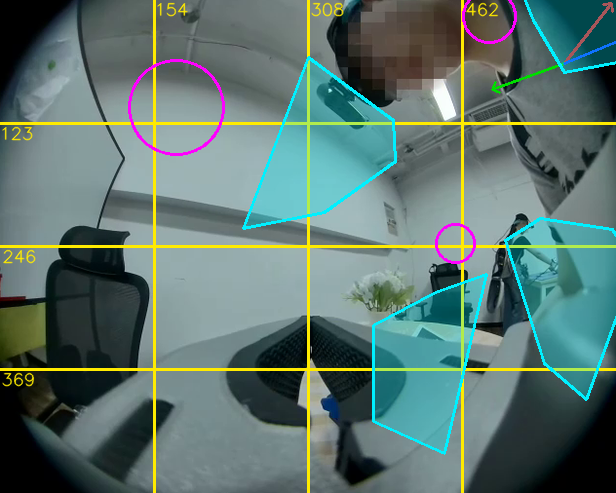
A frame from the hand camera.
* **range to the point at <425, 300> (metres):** 2.12
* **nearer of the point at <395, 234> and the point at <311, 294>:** point at <311, 294>
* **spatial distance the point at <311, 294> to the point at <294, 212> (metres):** 0.77
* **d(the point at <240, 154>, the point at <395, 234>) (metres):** 2.43
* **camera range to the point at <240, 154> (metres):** 1.00
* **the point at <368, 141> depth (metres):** 1.99
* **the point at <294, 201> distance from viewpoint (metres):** 1.22
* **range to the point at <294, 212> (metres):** 1.20
